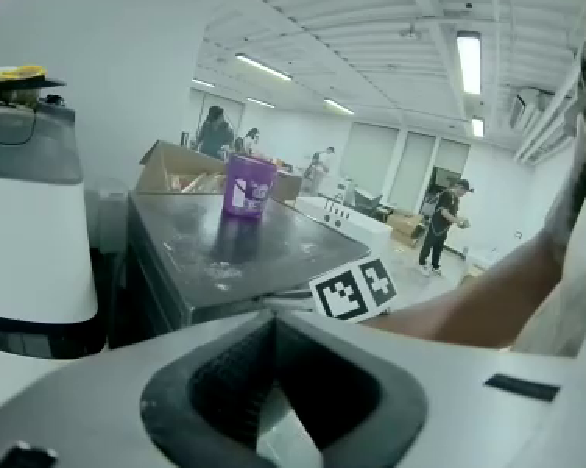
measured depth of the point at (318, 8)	187 centimetres
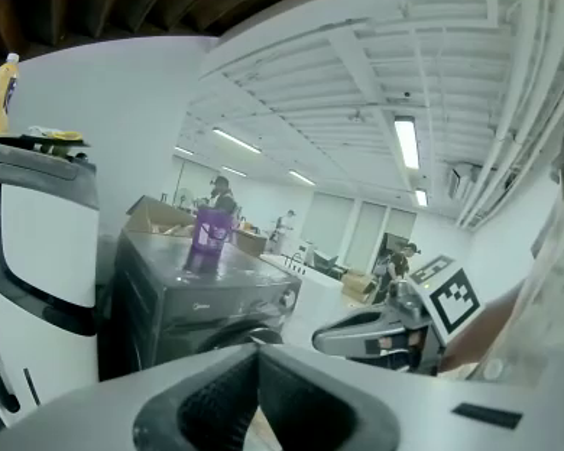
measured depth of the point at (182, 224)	149 centimetres
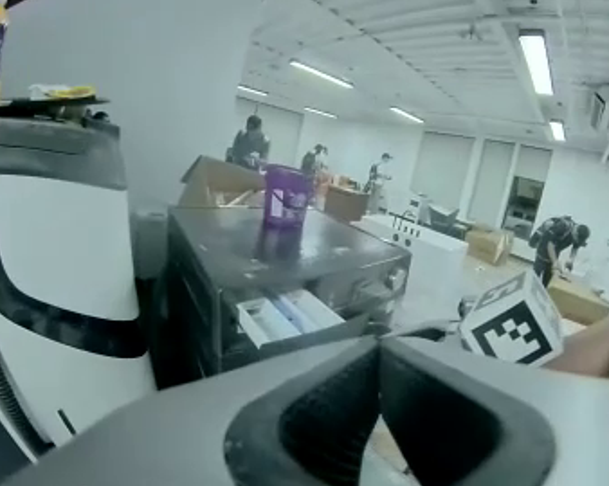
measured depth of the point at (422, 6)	175 centimetres
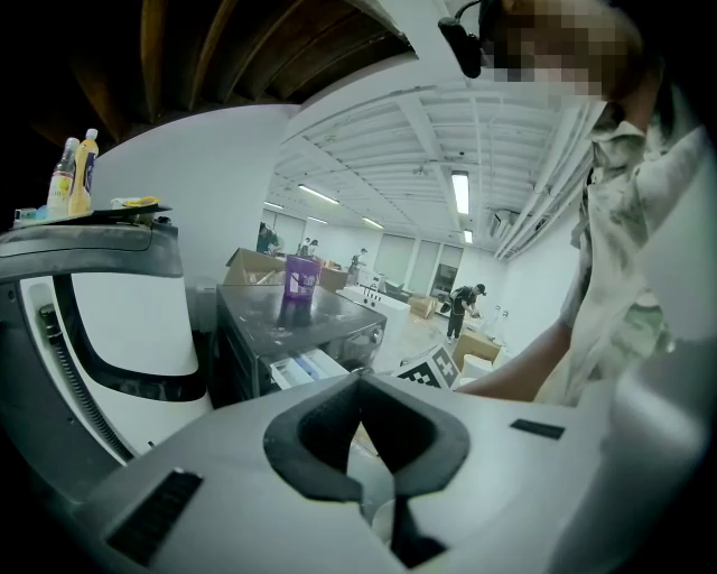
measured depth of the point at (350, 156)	240 centimetres
